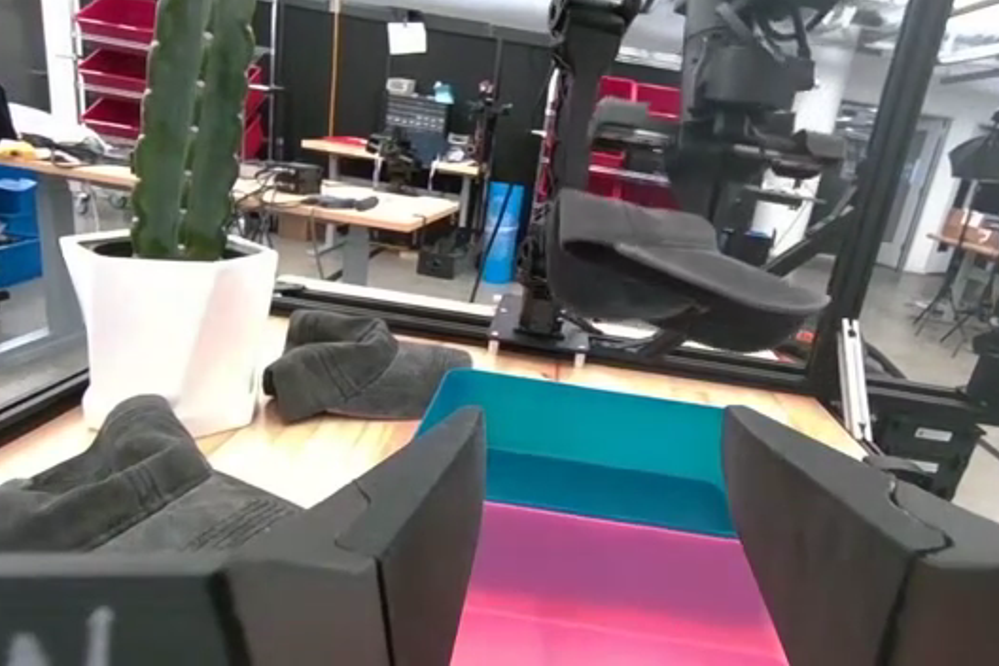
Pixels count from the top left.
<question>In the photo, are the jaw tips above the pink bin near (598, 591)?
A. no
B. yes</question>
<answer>B. yes</answer>
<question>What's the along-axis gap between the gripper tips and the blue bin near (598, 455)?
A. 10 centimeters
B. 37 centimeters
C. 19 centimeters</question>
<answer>B. 37 centimeters</answer>
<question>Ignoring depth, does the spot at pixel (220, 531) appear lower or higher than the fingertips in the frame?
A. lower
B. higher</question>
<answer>A. lower</answer>
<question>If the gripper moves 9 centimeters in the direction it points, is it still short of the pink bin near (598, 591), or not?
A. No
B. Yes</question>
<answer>B. Yes</answer>
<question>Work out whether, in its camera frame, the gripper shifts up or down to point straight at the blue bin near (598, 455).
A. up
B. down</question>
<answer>B. down</answer>
